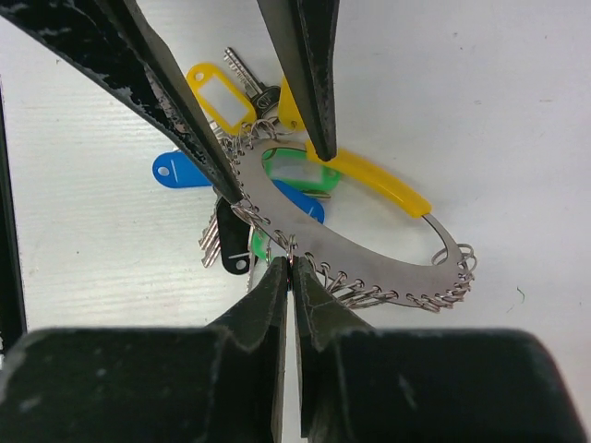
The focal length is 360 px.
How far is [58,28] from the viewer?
6.8cm

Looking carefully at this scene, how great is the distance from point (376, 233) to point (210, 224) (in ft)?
0.328

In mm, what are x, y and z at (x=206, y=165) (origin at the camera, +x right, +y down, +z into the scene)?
(-27, -17, 110)

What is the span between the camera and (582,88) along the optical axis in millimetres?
222

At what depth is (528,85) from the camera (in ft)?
0.722

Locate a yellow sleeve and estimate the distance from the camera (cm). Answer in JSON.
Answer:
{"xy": [379, 180], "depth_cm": 20.6}

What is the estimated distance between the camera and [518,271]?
8.95 inches

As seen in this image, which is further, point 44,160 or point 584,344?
point 584,344

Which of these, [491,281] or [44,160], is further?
[491,281]

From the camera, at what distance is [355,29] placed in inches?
8.32

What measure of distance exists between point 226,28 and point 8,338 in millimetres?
222

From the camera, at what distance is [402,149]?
0.218 metres

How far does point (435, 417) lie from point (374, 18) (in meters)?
0.231

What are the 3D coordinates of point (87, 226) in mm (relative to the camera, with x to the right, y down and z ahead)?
(-122, 2, 210)

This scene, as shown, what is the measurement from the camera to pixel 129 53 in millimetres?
77

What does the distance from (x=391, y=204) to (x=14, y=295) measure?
0.756 feet

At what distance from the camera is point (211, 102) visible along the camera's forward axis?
209mm

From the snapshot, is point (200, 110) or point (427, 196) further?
point (427, 196)
